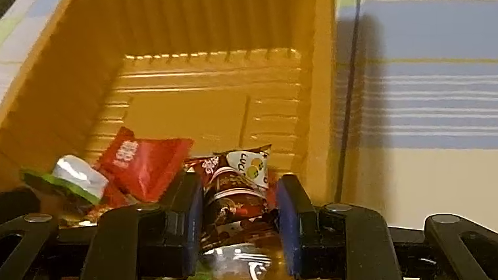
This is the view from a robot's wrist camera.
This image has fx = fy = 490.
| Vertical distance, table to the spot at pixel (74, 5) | 62 millimeters. |
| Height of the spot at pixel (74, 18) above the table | 56 millimeters. |
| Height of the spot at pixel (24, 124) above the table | 52 millimeters. |
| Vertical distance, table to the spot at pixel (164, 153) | 26 millimeters. |
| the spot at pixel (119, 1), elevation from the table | 51 millimeters. |
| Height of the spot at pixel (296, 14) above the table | 26 millimeters. |
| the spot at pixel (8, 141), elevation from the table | 57 millimeters. |
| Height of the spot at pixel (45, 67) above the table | 57 millimeters. |
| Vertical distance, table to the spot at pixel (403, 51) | 0 millimeters. |
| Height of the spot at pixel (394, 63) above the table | 0 millimeters. |
